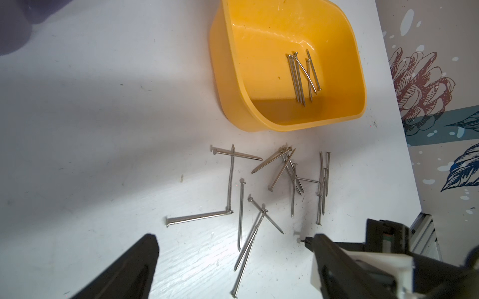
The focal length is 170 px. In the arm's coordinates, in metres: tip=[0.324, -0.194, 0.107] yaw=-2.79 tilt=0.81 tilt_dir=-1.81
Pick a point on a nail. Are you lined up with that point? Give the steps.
Nail: pixel (175, 220)
Going straight down, the gripper lands at: (190, 212)
Error right in the picture: about -0.015 m
Error up in the picture: about -0.006 m
Picture right, in the arm's axes = (cos(yaw), sin(yaw)) = (cos(-2.79), sin(-2.79)) = (-0.939, -0.344)
Picture up, in the arm's axes = (-sin(yaw), cos(yaw)) = (0.344, -0.939)
Move = error right * picture right + error up * picture up = -0.015 * (-0.939, -0.344) + (-0.006) * (0.344, -0.939) = (0.012, 0.011) m
Target = tip + move = (0.324, -0.194) + (0.012, 0.011) = (0.336, -0.183) m
Distance to move = sqrt(0.012^2 + 0.011^2) = 0.016 m
Lined up (within 0.02 m)? 0.016 < 0.02, so yes
